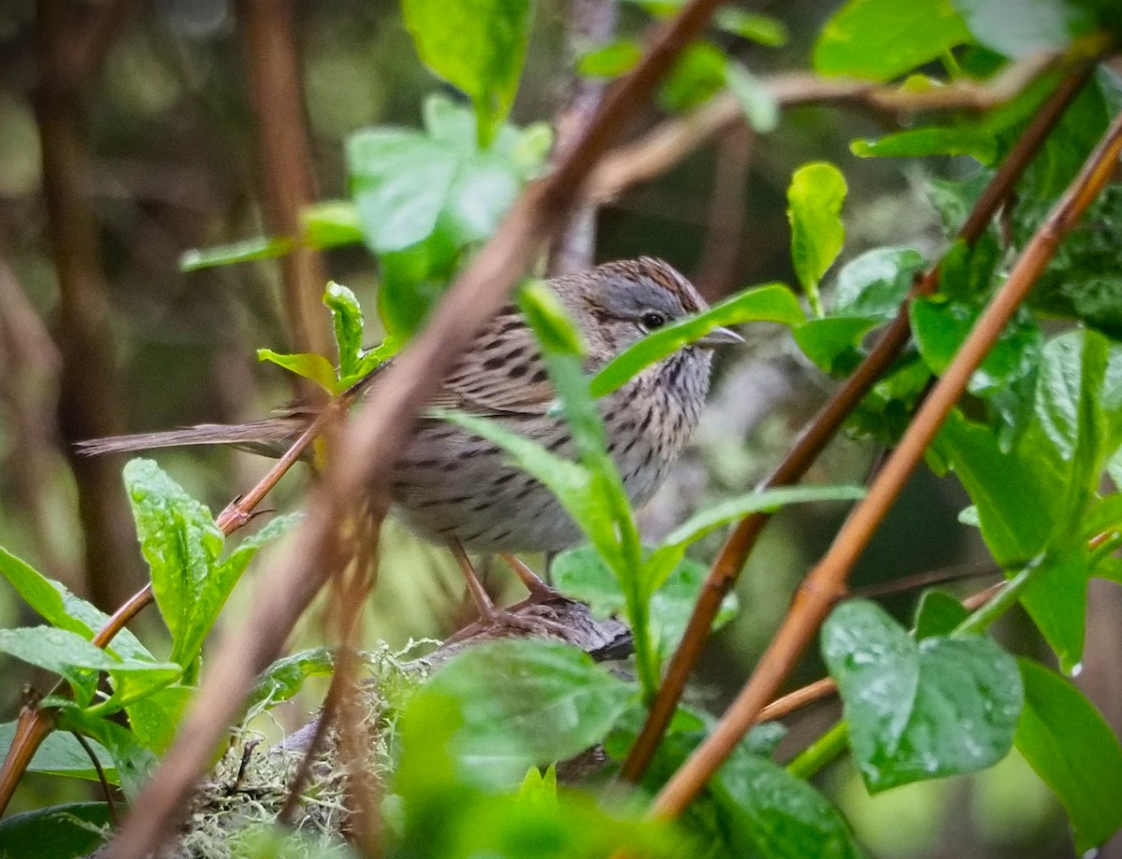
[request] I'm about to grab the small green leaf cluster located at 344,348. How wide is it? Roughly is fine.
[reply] 22 mm.
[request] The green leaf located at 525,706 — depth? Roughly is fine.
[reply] 369 mm.
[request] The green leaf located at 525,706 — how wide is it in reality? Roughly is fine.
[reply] 25 mm.
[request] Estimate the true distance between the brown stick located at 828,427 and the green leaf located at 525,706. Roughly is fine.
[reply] 74 mm.
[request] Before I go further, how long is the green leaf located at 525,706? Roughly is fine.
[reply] 41 mm.
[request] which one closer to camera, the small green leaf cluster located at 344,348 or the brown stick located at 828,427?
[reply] The brown stick.
